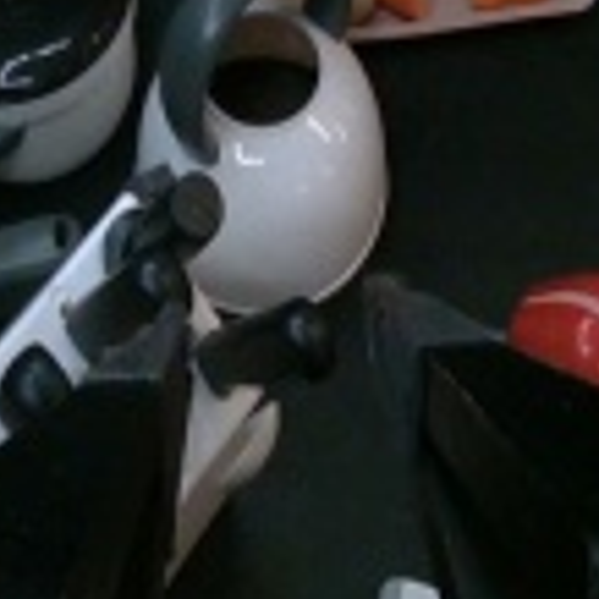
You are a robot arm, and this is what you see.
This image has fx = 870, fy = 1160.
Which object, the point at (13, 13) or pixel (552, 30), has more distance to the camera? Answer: pixel (552, 30)
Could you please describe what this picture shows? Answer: A close view past two dark gripper fingers shows a white, rounded kettle-like vessel with a grey handle on a dark surface, surrounded by white pieces with black knob-like parts, a white pot, a shiny red object and part of a tray.
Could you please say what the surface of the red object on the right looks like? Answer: It looks smooth and glossy, with a pale streak of reflected light.
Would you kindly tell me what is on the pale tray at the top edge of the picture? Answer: Some orange pieces
